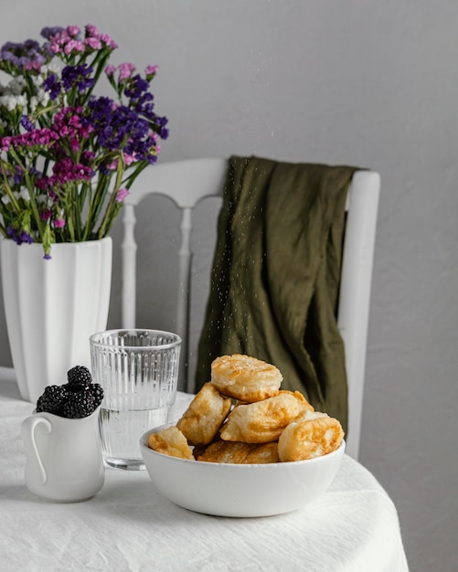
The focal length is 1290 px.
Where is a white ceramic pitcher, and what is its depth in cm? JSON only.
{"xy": [63, 456], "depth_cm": 116.1}
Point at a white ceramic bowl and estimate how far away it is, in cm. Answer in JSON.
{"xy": [239, 481], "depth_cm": 108.7}
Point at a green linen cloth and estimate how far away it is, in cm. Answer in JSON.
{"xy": [281, 277], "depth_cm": 188.9}
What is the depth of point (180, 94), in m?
2.129
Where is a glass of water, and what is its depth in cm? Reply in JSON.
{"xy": [133, 387], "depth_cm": 128.8}
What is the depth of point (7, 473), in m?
1.253
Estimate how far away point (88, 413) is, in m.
1.167
